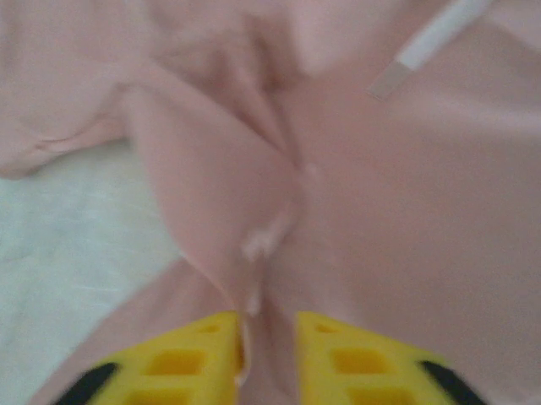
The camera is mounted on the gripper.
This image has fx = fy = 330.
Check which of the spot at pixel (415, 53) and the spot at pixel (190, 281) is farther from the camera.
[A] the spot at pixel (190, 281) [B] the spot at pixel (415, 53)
A
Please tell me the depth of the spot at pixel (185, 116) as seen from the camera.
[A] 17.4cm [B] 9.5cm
A
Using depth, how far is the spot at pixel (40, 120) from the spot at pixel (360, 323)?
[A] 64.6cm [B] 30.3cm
B
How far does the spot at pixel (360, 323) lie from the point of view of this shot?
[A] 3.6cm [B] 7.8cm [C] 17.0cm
C
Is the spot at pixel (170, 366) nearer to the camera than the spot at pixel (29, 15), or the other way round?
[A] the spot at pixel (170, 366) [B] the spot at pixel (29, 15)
A
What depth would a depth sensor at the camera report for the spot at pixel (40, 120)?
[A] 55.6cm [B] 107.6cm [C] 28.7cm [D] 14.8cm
C
